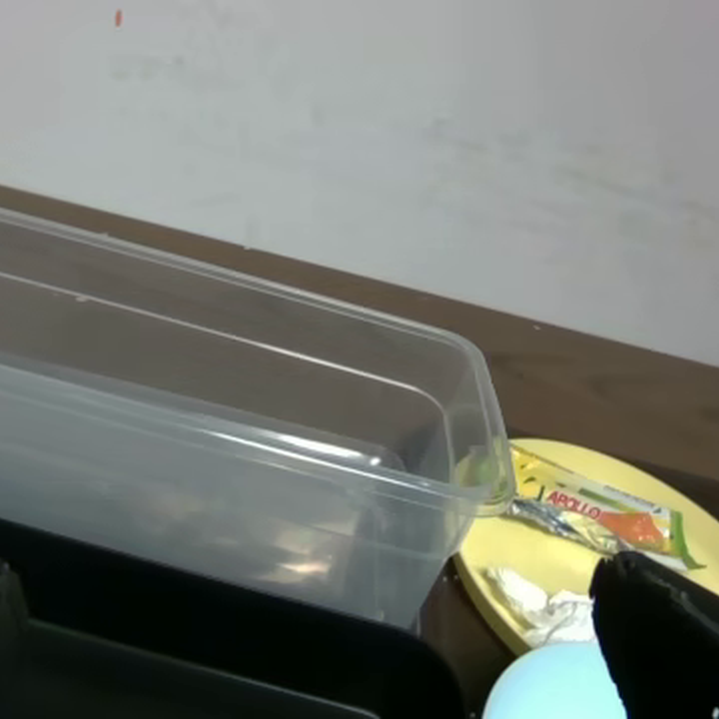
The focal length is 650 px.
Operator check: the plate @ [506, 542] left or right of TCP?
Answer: right
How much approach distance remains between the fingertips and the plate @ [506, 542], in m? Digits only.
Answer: 0.201
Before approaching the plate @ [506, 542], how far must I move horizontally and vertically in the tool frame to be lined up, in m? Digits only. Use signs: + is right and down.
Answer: (0.110, 0.170)
